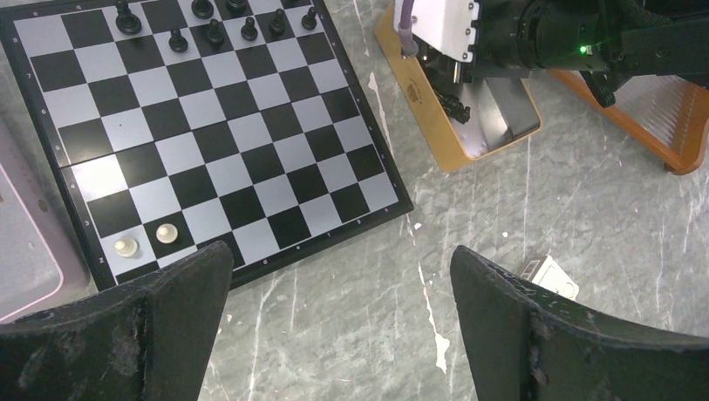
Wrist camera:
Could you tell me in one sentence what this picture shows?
A black robot arm reaches over a tan box beside a black-and-white checkered board holding some dark and pale game pieces, all on a grey marbled surface.
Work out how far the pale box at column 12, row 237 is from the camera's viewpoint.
roughly 29.0 centimeters
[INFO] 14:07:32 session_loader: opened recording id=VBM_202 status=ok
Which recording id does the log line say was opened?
The log line says the recording id is VBM_202.
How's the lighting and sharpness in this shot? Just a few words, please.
Evenly lit and fairly sharp.
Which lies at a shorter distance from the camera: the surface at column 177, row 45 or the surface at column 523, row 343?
the surface at column 523, row 343
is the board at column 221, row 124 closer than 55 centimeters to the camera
yes
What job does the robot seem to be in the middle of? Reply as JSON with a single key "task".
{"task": "moving chess pieces between a box and a chessboard"}
